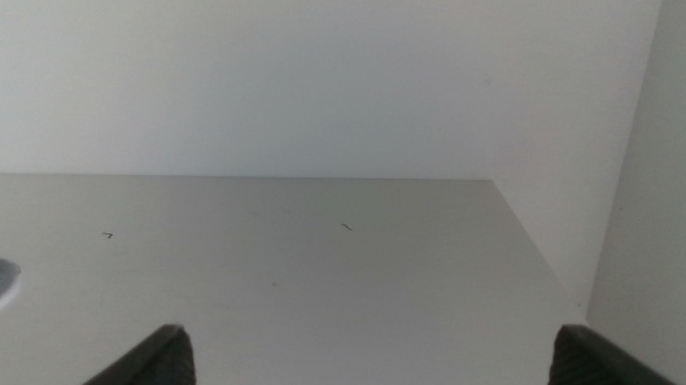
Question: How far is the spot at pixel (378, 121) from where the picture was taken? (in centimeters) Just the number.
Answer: 65.7

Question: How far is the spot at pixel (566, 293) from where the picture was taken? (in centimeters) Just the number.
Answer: 47.9

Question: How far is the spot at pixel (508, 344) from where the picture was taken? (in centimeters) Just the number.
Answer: 41.4

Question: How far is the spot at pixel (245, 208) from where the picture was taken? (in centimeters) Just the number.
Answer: 58.7

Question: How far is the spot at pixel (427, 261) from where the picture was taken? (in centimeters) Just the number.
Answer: 51.2

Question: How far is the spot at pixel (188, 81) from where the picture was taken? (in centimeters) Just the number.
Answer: 63.0

